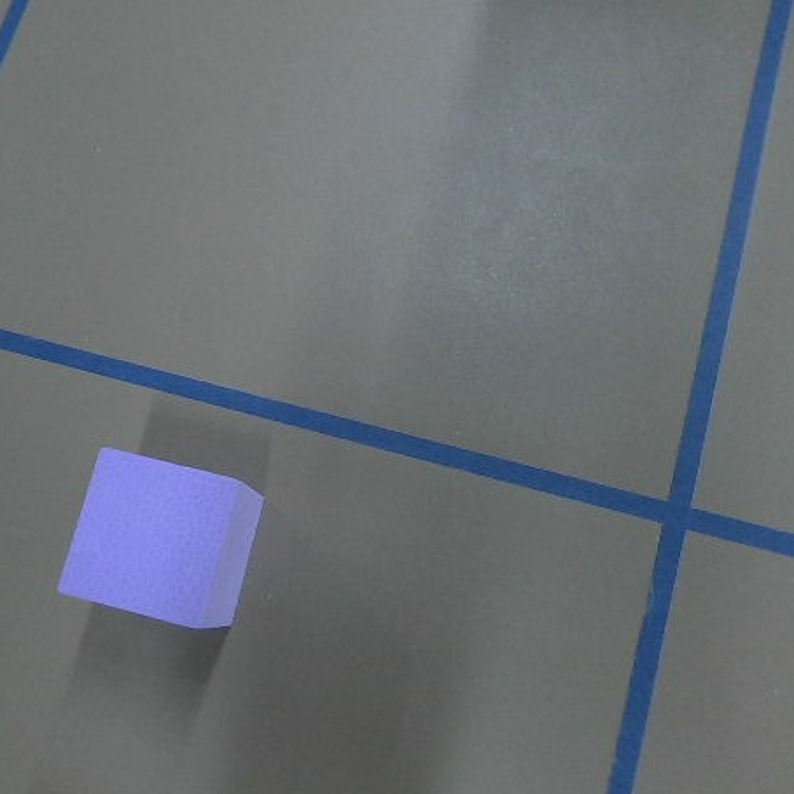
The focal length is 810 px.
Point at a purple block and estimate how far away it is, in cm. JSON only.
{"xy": [165, 530], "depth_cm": 32.3}
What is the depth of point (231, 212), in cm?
41.8
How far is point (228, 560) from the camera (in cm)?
33.7
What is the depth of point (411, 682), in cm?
35.9
